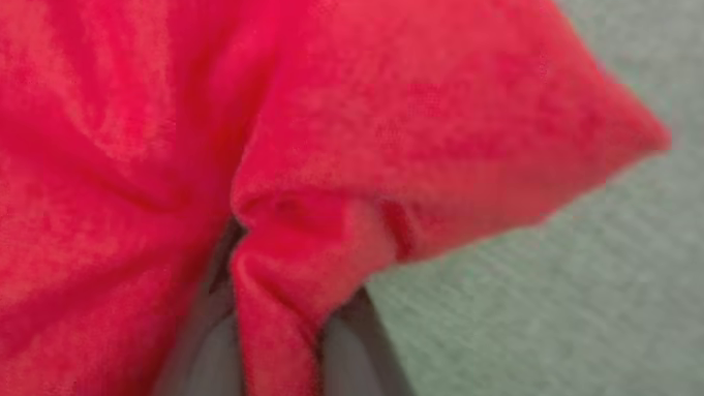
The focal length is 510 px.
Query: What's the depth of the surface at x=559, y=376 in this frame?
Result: 11.1 cm
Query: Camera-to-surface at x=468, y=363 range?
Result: 10.8 cm
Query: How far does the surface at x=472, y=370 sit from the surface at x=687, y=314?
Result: 4.7 cm
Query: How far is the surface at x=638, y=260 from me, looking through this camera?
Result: 11.3 cm
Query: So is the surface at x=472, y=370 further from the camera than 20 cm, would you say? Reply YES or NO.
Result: NO
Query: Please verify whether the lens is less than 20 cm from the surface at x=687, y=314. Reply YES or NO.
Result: YES
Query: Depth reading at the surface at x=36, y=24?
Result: 8.8 cm
